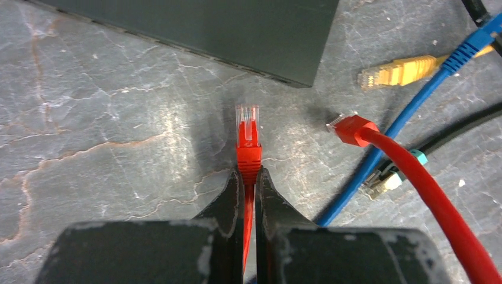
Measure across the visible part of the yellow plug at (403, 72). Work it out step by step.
True size ≈ 1.5 cm
Endpoints: (401, 58), (405, 84)
Apparent size = √((405 - 401)² + (84 - 58)²) = 26 px
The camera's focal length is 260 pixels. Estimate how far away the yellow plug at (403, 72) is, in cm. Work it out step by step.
Depth = focal length × true size / apparent size = 260 × 1.5 / 26 = 15.0 cm
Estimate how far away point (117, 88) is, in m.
0.136
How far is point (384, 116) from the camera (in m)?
0.158
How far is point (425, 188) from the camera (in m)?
0.079
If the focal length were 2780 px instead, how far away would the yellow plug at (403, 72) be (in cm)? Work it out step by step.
Depth = focal length × true size / apparent size = 2780 × 1.5 / 26 = 160.4 cm
